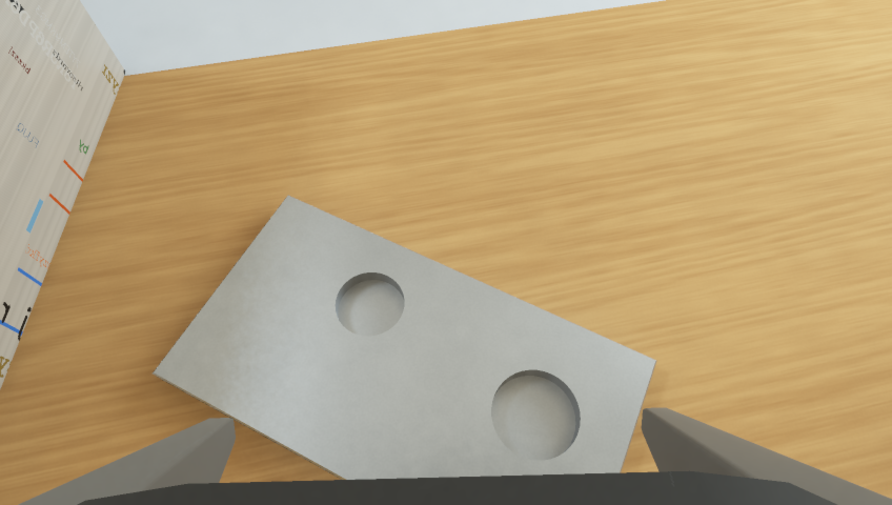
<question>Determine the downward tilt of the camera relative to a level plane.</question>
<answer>62°</answer>
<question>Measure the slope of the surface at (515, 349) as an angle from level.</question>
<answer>0°</answer>
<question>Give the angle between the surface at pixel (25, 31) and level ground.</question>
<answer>90°</answer>
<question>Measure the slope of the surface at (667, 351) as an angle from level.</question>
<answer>0°</answer>
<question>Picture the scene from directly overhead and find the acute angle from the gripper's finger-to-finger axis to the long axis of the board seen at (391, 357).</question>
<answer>28°</answer>
